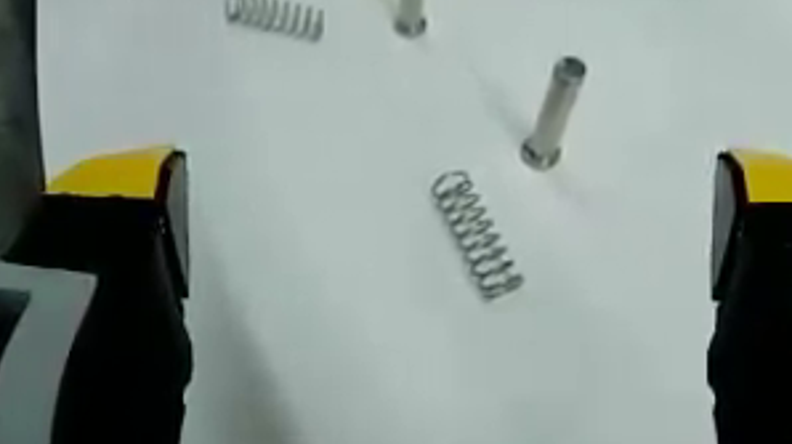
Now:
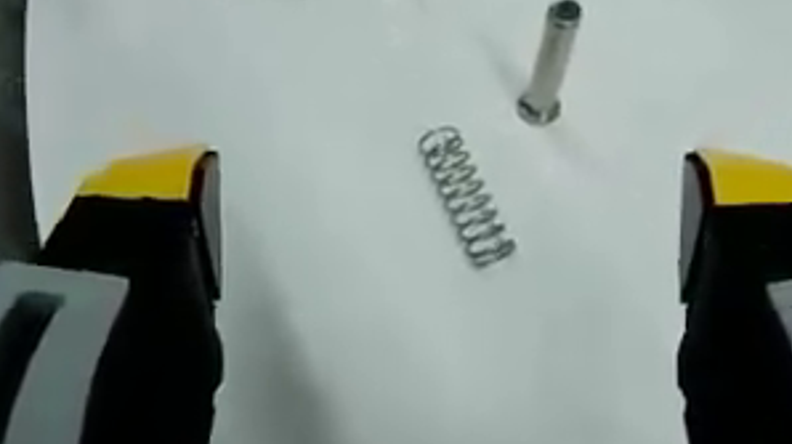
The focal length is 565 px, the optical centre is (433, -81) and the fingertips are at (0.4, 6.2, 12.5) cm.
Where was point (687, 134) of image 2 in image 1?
[689, 167]
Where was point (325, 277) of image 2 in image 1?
[345, 311]
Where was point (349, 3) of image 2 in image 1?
[357, 51]
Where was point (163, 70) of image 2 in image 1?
[178, 113]
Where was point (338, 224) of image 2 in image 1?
[356, 262]
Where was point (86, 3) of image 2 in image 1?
[98, 45]
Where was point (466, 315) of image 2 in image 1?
[474, 344]
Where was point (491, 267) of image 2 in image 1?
[500, 300]
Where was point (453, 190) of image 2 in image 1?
[465, 229]
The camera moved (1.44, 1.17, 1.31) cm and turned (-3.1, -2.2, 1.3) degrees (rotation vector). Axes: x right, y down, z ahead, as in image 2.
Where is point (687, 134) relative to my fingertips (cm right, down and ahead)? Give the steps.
Match in image 1: (689, 167)
Lens distortion: too large to triangulate
Depth ≈ 19.6 cm
Right of the camera ≈ 10.0 cm
Down from the camera ≈ 8.5 cm
From the fingertips = (right, down, depth) - fingertips = (10.0, 8.5, 19.6) - (0.4, 6.2, 12.5) = (9.6, 2.3, 7.1) cm
Between the fingers? no
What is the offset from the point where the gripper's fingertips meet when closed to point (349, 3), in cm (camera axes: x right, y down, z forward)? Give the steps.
Match in image 1: (357, 51)
Lens distortion: small
Corrected for the turn = (357, 51) rotated by (3.1, 2.2, -1.3) degrees = (382, 20)
Shift in x = 382 - 349 = 33 px
Pixels from centre = 382 - 433 = -51 px
Depth = (focal length × move right - pixels from centre × move ahead) / shift = (565 × 1.44 - (-51) × 1.31) / 33 = (813.6 - (-66.81)) / 33 = 880.41 / 33 = 26.7 cm
Right of the camera = (x - centre x) × depth / focal length = (349 - 433) × 26.7 / 565 = -4.0 cm
Down from the camera = (y - centre y) × depth / focal length = (3 - (-81)) × 26.7 / 565 = 4.0 cm
From the fingertips = (right, down, depth) - fingertips = (-4.0, 4.0, 26.7) - (0.4, 6.2, 12.5) = (-4.4, -2.2, 14.2) cm
Between the fingers? no
